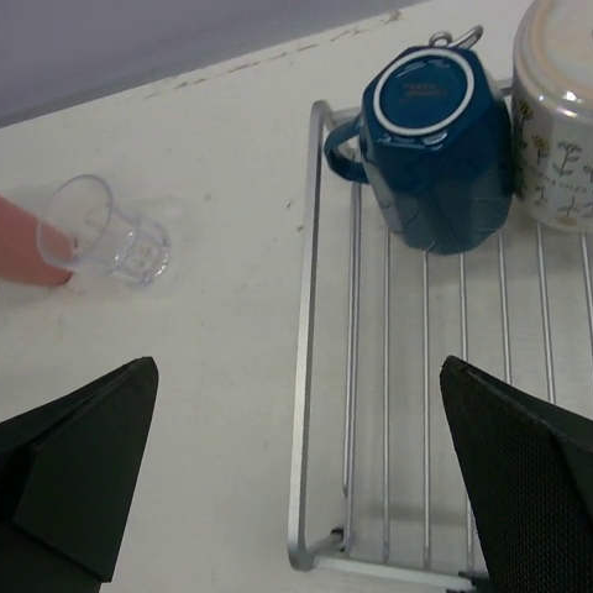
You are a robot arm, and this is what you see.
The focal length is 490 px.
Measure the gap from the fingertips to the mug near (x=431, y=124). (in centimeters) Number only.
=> 13.7
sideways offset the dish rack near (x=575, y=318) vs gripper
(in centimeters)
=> right 18.3
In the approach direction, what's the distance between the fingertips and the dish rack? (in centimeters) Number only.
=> 11.6
